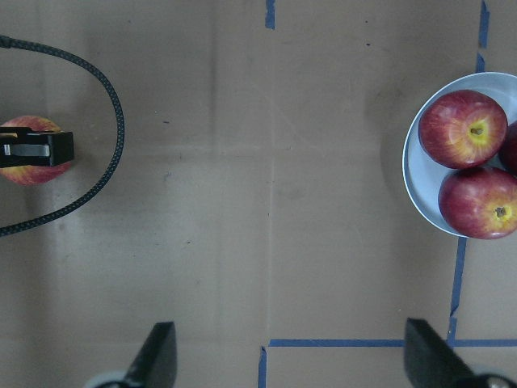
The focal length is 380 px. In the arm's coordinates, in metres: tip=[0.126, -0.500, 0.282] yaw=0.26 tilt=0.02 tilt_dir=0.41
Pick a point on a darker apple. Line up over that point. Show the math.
Darker apple: at (477, 196)
Where the gripper would land: (267, 220)
Gap right in the picture ≈ 0.210 m
Gap up in the picture ≈ 0.030 m
Picture right, in the arm's axes = (cos(yaw), sin(yaw)) = (cos(0.26), sin(0.26)) = (0.966, 0.257)
Picture up, in the arm's axes = (-sin(yaw), cos(yaw)) = (-0.257, 0.966)
Move = gap right × picture right + gap up × picture up = 0.210 × (0.966, 0.257) + 0.030 × (-0.257, 0.966) = (0.195, 0.083) m
Target = tip + move = (0.126, -0.500) + (0.195, 0.083) = (0.321, -0.417) m
Distance to move = √(0.195² + 0.083²) = 0.212 m
Lined up already (within 0.02 m)? 0.212 ≥ 0.02, so no
